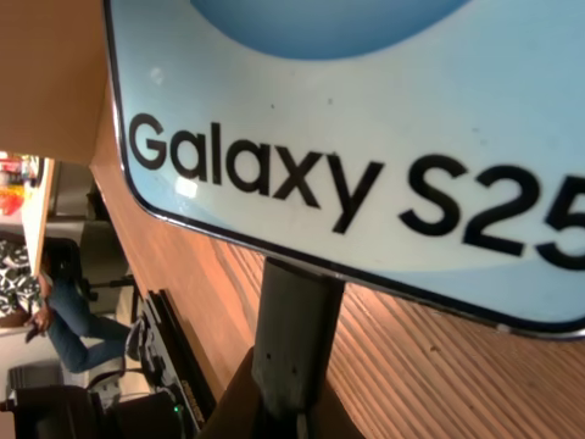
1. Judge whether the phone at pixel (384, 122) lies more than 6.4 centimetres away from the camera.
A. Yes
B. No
B.
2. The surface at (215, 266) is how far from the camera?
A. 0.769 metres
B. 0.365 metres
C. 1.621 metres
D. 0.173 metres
B.
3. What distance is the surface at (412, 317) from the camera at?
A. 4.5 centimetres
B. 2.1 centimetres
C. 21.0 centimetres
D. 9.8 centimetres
C.
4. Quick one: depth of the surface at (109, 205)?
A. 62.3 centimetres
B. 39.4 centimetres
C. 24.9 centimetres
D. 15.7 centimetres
A.
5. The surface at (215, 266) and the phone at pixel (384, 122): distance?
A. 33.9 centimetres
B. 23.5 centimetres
A.
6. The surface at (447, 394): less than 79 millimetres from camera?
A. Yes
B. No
B.
